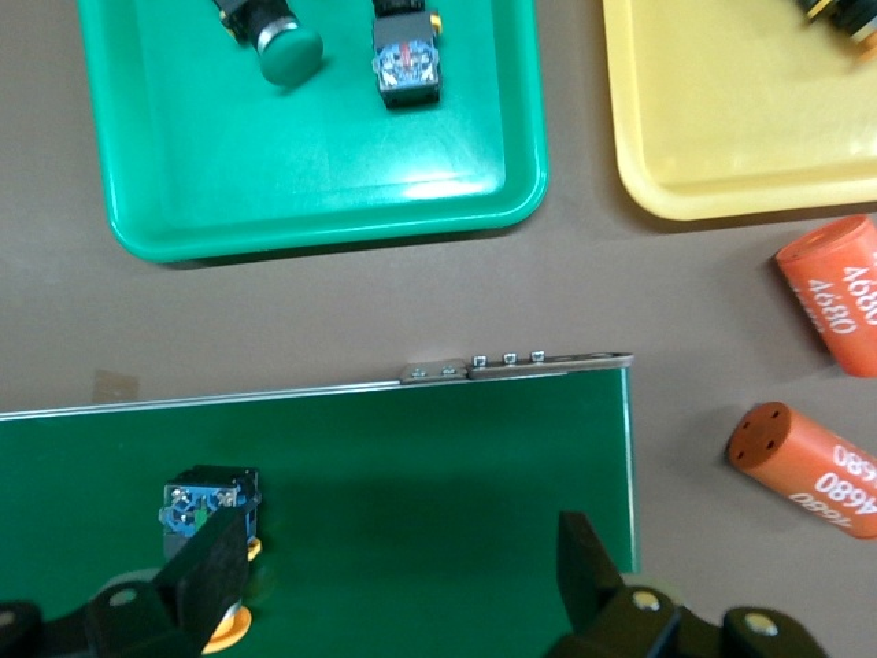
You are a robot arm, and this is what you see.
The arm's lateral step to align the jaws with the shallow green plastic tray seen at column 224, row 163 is one hundred twenty millimetres to the left.
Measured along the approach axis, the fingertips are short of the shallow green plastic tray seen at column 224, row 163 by one hundred seventy-six millimetres.
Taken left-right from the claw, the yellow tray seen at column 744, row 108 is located one hundred eighty-nine millimetres to the right.
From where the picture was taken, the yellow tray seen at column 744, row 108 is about three hundred seven millimetres away.
